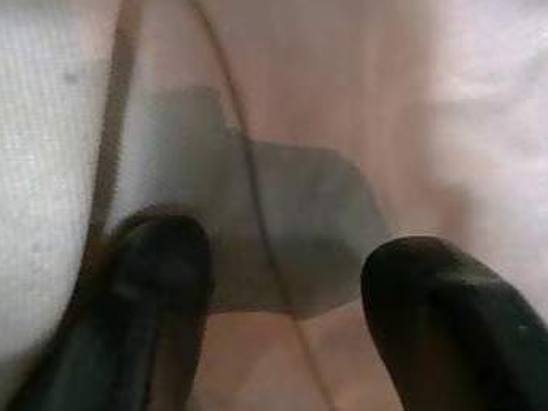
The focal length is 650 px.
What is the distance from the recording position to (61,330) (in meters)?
0.070

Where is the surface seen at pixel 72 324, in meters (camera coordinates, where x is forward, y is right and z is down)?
(0.069, -0.022, 0.013)

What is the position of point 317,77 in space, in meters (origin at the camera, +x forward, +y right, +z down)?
(0.117, 0.008, -0.023)

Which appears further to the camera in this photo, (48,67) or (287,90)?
(287,90)

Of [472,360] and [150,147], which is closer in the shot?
[472,360]

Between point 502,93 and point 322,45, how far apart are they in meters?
0.037

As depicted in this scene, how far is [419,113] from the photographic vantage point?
0.121 metres

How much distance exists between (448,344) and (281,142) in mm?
53

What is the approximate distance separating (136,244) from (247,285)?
3.2 centimetres

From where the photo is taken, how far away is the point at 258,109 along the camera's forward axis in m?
0.114

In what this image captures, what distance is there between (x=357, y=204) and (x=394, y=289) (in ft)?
0.102

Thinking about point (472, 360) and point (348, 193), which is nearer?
point (472, 360)

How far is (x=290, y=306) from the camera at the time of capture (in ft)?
0.376

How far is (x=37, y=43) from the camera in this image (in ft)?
0.226

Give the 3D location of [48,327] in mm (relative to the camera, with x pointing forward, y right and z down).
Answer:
(70, -25, 13)

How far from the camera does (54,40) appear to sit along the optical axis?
7.0cm

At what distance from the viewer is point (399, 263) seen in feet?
0.305

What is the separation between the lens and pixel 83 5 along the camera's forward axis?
2.90 inches

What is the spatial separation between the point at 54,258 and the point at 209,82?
4.7cm

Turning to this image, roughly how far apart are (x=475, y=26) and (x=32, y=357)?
9.9 centimetres

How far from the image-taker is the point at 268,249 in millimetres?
113
